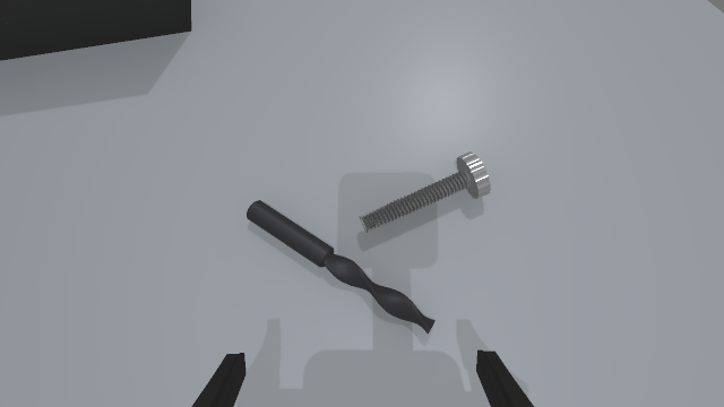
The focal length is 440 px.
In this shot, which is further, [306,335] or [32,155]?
[32,155]

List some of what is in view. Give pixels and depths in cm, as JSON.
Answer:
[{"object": "bolt", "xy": [466, 178], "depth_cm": 18.2}]

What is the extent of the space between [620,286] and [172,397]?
0.186 metres

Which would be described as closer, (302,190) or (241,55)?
(302,190)

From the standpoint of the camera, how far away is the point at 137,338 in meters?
0.187

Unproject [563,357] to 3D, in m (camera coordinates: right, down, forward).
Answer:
(0.078, 0.060, 0.172)

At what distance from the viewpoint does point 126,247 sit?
0.198m

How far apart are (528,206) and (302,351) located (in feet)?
0.368

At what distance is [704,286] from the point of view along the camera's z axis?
6.90 inches

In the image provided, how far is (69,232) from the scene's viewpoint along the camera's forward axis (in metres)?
0.202

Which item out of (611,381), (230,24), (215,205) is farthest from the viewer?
(230,24)

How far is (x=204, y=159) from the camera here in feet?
0.678

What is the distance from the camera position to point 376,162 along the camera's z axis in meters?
0.200

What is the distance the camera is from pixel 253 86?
21.5cm

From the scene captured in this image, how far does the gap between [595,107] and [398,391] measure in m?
0.149

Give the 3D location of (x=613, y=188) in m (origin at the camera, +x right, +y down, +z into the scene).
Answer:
(0.107, -0.006, 0.188)

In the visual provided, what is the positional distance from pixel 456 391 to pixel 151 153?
0.171 meters

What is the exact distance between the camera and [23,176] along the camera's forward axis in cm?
21.1
